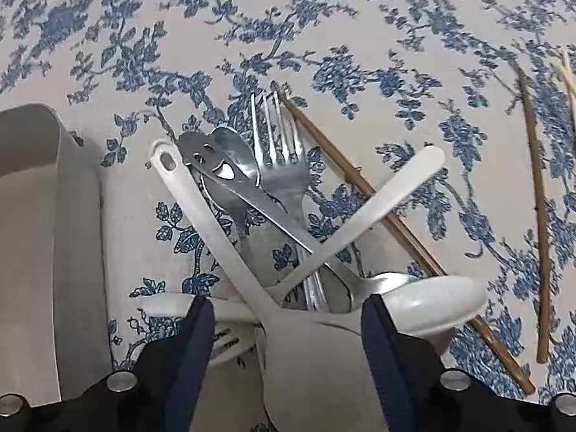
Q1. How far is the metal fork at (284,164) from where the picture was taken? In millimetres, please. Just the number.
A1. 213

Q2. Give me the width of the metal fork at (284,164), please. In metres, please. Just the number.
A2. 0.026

